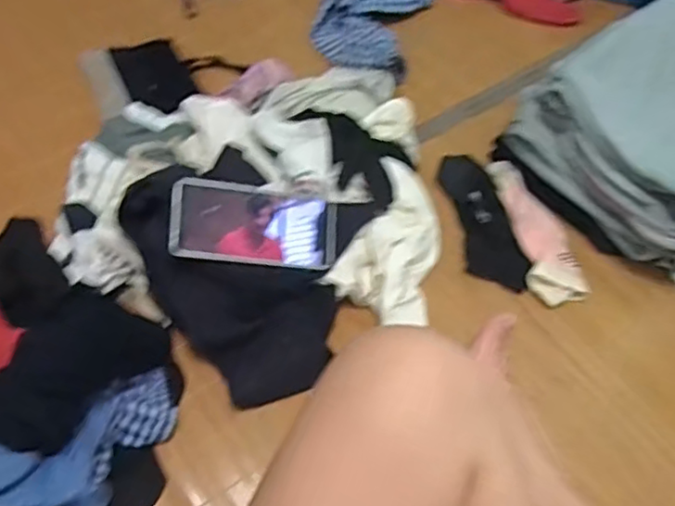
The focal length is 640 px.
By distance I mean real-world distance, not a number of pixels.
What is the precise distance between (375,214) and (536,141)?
22.3 cm

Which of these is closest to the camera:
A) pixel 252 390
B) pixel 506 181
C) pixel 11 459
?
pixel 11 459

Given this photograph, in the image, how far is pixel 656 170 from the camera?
0.695m

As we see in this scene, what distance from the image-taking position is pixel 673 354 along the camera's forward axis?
28.45 inches

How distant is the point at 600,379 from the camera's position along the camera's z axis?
0.700 metres

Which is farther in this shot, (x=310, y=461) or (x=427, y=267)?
(x=427, y=267)

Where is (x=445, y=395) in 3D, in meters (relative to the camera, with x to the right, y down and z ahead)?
(0.076, 0.101, 0.449)

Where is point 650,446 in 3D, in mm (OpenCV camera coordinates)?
(320, 200, 661)

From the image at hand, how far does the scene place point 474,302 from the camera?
0.736 m

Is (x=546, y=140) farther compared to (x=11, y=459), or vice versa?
(x=546, y=140)

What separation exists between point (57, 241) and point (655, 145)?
65.3 cm

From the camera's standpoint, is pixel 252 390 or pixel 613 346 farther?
pixel 613 346

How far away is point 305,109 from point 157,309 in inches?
11.02

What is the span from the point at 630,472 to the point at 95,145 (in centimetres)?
70.7

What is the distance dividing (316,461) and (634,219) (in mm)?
472

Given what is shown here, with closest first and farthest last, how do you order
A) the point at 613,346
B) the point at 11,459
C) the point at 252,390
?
1. the point at 11,459
2. the point at 252,390
3. the point at 613,346

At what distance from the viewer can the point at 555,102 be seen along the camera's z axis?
0.742m

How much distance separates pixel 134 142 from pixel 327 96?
0.238 meters

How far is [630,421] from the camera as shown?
2.217 ft

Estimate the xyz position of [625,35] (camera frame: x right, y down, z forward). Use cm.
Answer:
(31.9, -23.9, 76.9)

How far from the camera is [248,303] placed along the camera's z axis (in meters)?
0.628

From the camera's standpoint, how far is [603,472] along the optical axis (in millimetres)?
636

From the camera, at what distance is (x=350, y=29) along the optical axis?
93.2cm
